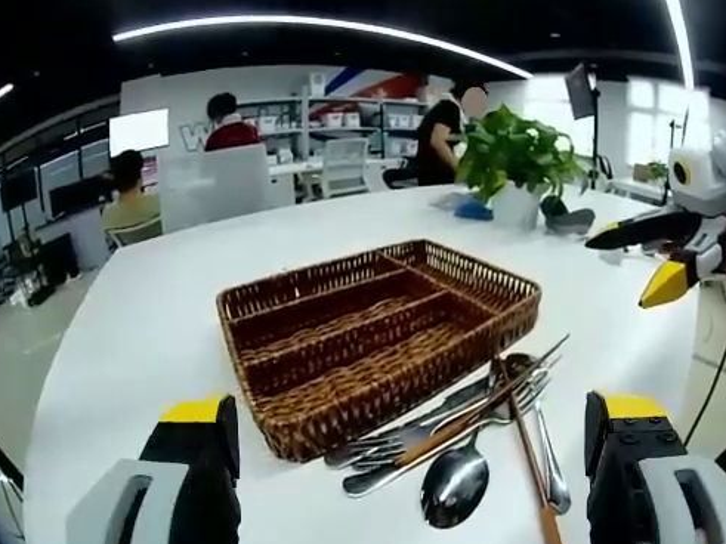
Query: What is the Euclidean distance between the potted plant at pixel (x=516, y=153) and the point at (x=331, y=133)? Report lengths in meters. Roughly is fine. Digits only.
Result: 4.05
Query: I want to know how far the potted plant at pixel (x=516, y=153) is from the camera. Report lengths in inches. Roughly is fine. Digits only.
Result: 25
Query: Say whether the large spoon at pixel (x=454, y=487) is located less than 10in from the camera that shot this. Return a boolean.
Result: True
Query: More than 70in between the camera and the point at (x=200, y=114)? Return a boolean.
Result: True
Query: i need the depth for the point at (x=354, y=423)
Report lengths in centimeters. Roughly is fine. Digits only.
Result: 23
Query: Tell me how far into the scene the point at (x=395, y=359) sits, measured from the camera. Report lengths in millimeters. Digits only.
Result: 323
